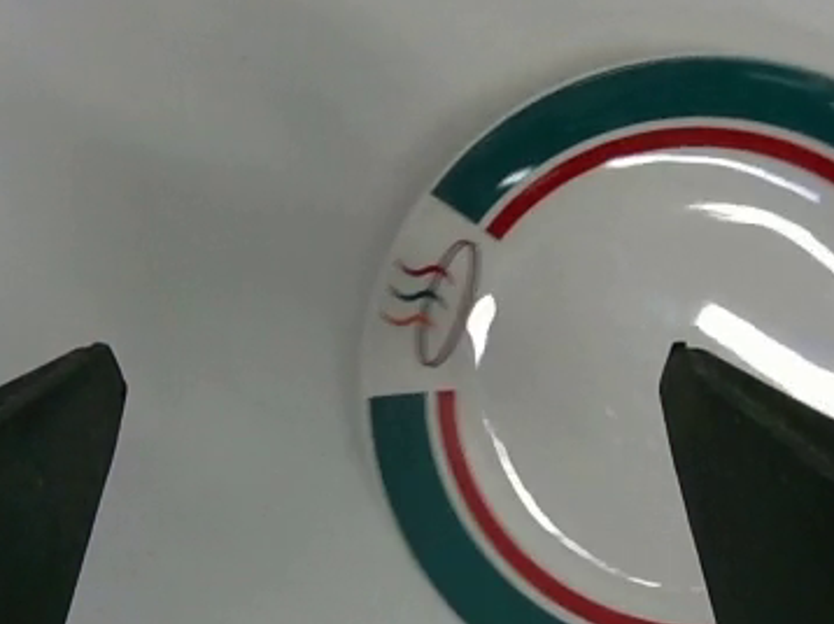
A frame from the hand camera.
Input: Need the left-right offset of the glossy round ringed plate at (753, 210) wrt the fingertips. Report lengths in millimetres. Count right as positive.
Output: 106
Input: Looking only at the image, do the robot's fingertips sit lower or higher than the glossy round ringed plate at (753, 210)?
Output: lower
